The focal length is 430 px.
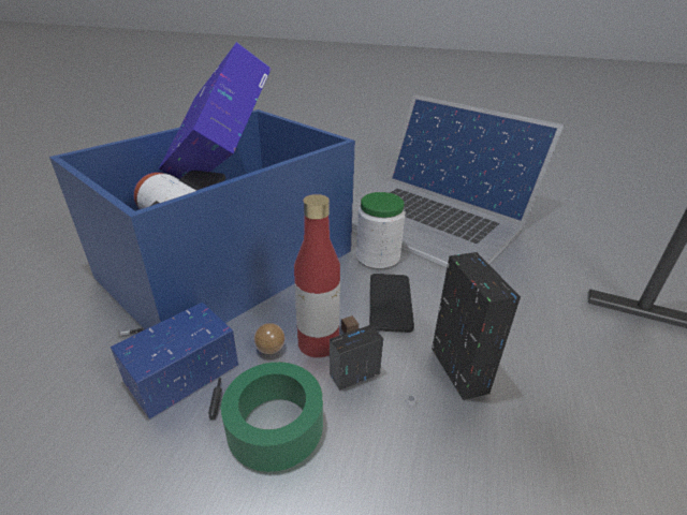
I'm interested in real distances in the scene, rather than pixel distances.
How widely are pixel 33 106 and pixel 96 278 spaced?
1.313m

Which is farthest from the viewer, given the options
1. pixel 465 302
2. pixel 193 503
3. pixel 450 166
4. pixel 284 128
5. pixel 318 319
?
pixel 450 166

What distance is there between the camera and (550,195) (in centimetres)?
107.4

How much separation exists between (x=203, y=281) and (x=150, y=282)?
3.01 inches

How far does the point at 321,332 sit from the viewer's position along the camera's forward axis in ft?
1.912

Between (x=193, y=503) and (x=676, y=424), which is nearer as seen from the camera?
(x=193, y=503)

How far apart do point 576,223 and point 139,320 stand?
0.895m

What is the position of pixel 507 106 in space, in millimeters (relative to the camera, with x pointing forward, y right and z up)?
(1785, 676, 623)

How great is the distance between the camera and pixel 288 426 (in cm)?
46.3

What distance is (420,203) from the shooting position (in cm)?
99.4

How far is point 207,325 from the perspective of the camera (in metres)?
0.564

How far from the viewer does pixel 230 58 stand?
61.5cm

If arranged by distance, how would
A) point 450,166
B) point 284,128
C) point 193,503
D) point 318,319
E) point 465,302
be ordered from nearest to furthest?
point 193,503
point 465,302
point 318,319
point 284,128
point 450,166

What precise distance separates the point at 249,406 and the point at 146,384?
121mm

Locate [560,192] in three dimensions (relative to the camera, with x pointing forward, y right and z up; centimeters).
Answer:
(109.1, 54.8, 16.4)

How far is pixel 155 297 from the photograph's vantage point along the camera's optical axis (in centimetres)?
55.2

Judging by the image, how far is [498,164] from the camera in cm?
93.6

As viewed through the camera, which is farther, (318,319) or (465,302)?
(318,319)

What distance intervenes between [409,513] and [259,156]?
0.704 meters

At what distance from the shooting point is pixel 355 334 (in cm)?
55.4

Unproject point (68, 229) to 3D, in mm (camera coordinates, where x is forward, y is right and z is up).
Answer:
(890, -567, 59)

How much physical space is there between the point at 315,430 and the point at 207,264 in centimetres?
26.6
